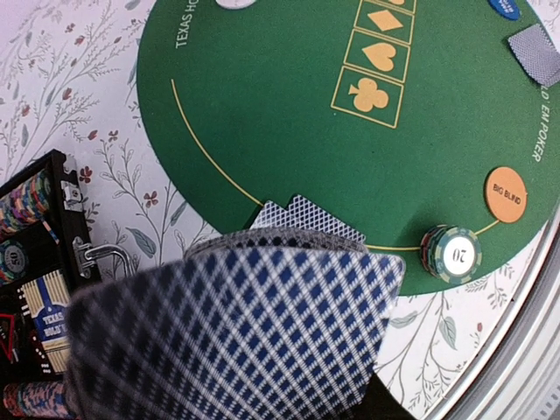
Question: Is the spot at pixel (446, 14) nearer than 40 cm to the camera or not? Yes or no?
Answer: yes

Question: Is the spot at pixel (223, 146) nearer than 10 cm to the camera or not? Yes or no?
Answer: no

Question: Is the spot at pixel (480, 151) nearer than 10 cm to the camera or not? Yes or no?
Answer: no

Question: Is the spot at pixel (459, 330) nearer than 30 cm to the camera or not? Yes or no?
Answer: yes

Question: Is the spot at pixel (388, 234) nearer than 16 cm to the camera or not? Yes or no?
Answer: no

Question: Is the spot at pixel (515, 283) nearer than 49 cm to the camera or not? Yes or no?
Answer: yes

